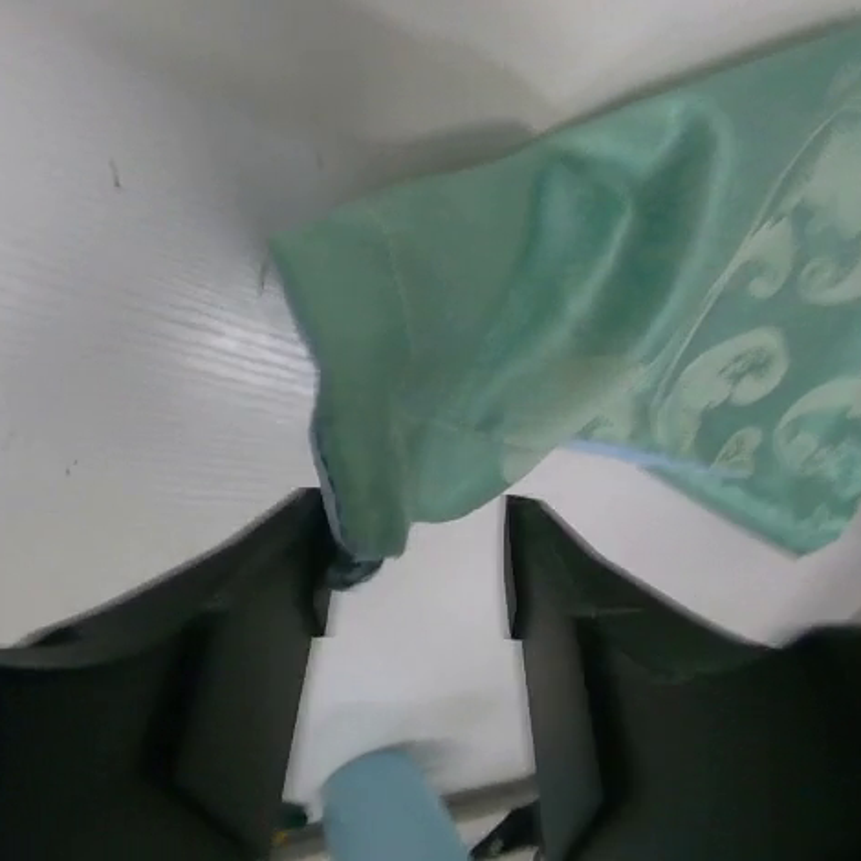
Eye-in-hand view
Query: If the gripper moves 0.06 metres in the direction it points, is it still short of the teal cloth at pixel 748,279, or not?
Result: Yes.
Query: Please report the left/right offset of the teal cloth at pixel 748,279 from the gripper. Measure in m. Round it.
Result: 0.13 to the right
